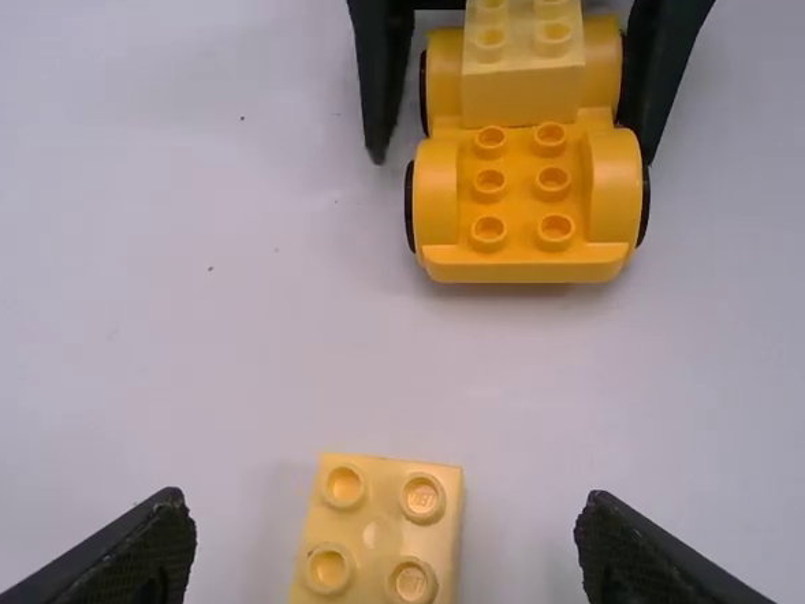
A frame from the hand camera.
what's the in-plane offset to the yellow block near 377,554 from the tool tip's line
1 mm left and 16 mm down

How far in front of the end effector tip, along its axis, is the yellow block near 377,554?
6 mm

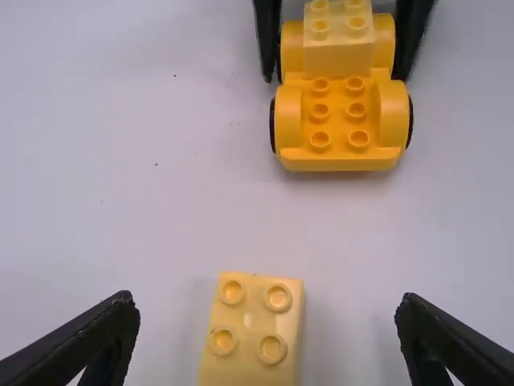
what's the in-plane offset to the block near 252,342 from the tool tip's line
4 mm left and 18 mm down

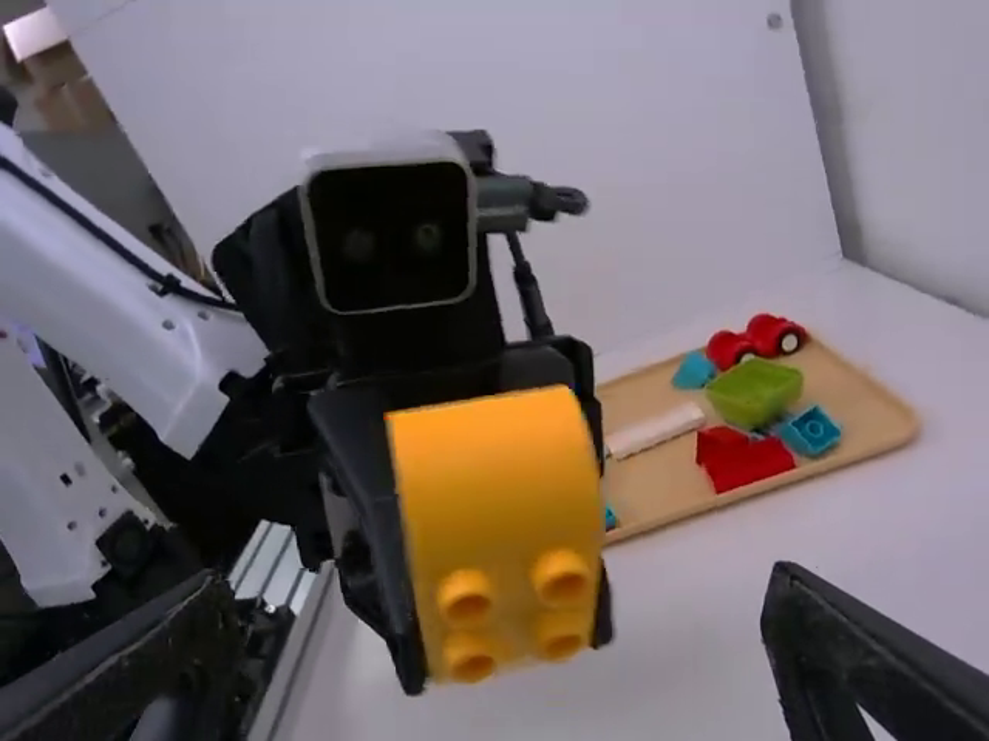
what's the in-plane offset to the yellow block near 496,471 from the tool tip's line
1 mm left and 19 mm up

